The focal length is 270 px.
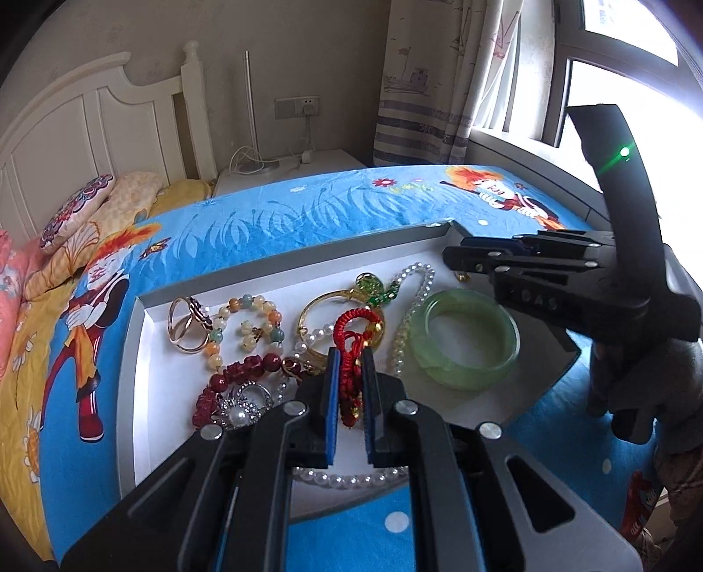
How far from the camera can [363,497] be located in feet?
0.301

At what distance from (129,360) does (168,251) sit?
16.8cm

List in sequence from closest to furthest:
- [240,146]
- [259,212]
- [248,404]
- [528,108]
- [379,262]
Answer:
1. [248,404]
2. [379,262]
3. [259,212]
4. [528,108]
5. [240,146]

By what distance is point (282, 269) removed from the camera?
0.207 meters

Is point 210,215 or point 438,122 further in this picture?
point 438,122

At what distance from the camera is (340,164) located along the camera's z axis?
0.876m

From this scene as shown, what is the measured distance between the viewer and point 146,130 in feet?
2.145

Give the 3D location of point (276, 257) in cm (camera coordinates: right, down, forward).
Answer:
(-5.6, -2.5, 20.1)

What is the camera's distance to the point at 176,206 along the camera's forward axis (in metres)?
0.690

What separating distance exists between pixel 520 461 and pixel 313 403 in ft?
0.222

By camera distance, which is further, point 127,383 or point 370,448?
point 127,383

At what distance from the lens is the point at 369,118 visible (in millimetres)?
981

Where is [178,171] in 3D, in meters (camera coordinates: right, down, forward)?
(-0.666, -0.456, 0.825)

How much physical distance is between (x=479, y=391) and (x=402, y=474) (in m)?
0.072

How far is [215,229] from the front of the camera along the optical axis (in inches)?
11.44

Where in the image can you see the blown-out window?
[624,66]

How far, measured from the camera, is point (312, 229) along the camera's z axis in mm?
285

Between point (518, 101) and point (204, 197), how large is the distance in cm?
105.2
